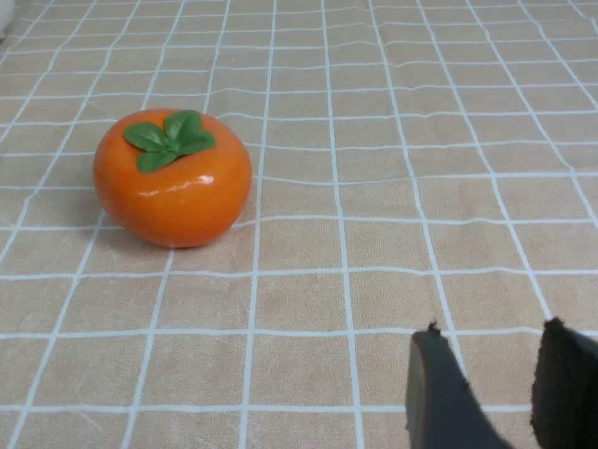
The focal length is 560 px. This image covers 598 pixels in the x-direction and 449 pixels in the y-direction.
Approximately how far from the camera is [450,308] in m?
0.284

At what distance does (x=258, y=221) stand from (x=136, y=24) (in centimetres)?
33.7

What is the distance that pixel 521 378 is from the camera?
254 mm

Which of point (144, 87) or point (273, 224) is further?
point (144, 87)

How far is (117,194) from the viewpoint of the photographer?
288mm

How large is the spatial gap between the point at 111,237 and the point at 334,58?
0.266m

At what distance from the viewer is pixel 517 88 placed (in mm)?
451

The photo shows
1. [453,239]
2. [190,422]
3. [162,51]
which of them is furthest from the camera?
[162,51]

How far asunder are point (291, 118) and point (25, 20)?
348 millimetres

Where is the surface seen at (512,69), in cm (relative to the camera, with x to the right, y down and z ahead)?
(17.3, -12.6, 47.4)

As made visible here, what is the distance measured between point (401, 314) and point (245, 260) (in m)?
0.089

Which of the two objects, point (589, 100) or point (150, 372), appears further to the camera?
point (589, 100)

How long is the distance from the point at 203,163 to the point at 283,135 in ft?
0.415

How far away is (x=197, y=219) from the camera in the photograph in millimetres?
290

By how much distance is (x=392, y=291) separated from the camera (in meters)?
0.293

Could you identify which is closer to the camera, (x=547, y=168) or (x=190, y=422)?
(x=190, y=422)

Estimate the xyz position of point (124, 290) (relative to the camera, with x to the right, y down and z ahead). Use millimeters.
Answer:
(-93, 35, 295)

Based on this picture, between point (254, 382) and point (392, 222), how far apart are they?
131mm

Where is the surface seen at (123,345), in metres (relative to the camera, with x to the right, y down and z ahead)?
(-0.085, 0.059, 0.269)

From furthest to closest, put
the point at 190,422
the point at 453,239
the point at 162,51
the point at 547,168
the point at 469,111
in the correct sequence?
the point at 162,51
the point at 469,111
the point at 547,168
the point at 453,239
the point at 190,422

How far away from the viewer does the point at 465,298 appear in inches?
11.39

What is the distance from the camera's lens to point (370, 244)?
0.319 meters

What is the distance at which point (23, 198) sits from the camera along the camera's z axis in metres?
0.355
